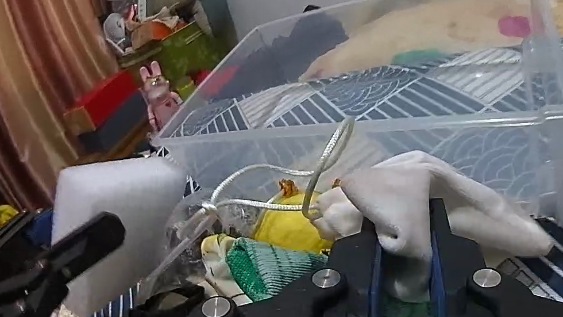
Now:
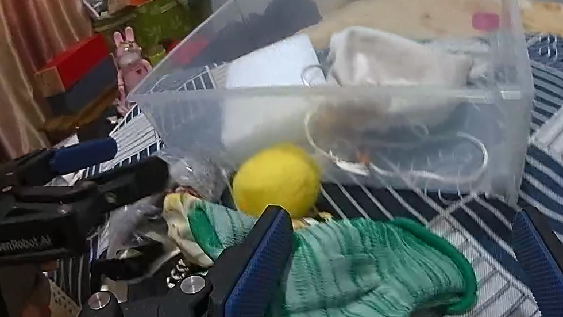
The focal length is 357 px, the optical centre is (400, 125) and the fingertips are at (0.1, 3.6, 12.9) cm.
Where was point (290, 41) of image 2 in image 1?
[318, 64]
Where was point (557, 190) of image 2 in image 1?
out of view
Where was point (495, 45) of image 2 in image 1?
[528, 53]
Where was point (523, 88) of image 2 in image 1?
out of view
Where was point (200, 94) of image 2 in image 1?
[228, 135]
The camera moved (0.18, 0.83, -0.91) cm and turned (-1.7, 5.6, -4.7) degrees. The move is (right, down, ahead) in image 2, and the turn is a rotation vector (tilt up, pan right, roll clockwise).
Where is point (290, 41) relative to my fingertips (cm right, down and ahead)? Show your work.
Same point in image 1: (318, 64)
Lens distortion: small
With the camera's turn undone = (318, 64) rotated by (1.7, -5.6, 4.7) degrees = (286, 43)
Disparity in x = 286 - 290 = -4 px, too small to triangulate
Estimated depth ≈ 28.5 cm
Right of the camera ≈ -9.3 cm
Down from the camera ≈ -7.1 cm
From the fingertips = (right, down, depth) - fingertips = (-9.3, -7.1, 28.5) - (0.1, 3.6, 12.9) = (-9.4, -10.7, 15.6) cm
Between the fingers? no
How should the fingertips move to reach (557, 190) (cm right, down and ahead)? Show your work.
Same point in image 1: out of view, so can't triangulate
Estimated depth ≈ 17.7 cm
Right of the camera ≈ 8.5 cm
Down from the camera ≈ 3.5 cm
From the fingertips = (right, down, depth) - fingertips = (8.5, 3.5, 17.7) - (0.1, 3.6, 12.9) = (8.4, -0.1, 4.8) cm
Between the fingers? no
